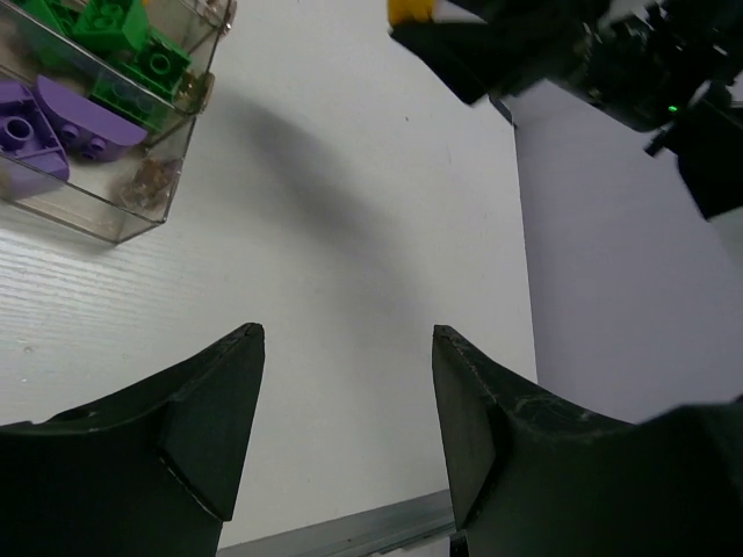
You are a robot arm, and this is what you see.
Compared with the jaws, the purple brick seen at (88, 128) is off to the left.
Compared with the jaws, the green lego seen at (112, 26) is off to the left.
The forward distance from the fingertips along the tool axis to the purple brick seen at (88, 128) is 16.3 cm.
